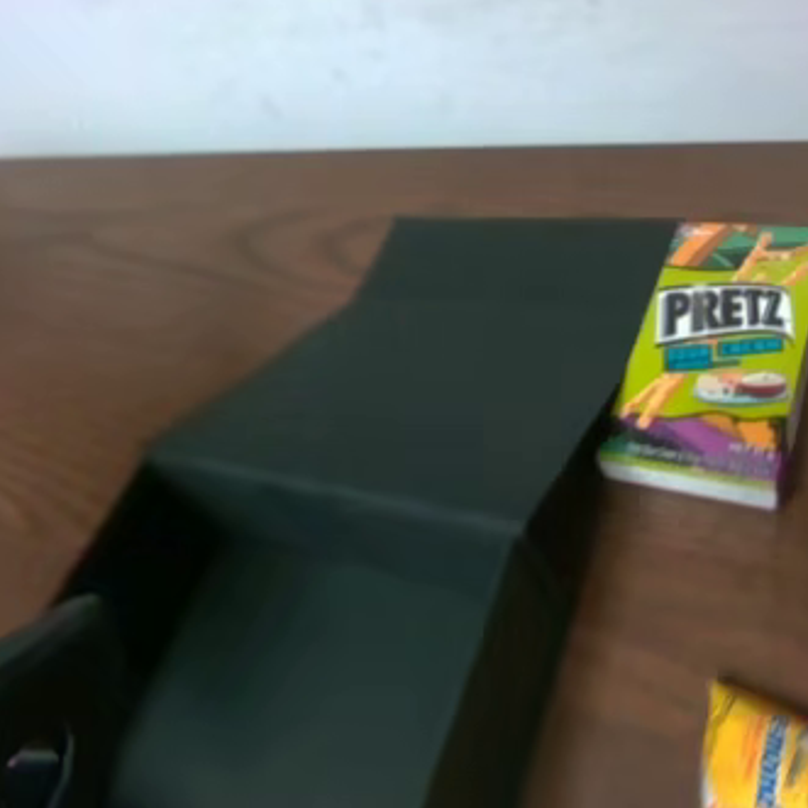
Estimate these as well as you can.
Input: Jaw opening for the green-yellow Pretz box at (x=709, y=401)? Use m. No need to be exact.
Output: 0.08 m
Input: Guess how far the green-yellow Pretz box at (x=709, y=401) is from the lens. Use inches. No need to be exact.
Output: 14 in
